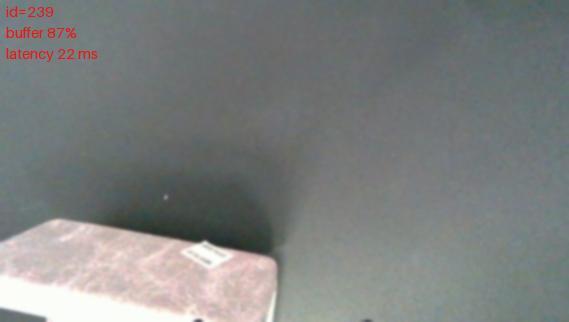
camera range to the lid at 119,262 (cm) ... 17
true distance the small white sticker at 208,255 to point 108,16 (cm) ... 19
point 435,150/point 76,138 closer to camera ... point 435,150
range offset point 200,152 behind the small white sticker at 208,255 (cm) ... 4
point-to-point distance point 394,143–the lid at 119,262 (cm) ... 18
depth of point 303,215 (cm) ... 22
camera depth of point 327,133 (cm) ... 21
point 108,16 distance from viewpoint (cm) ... 23
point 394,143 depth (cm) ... 21
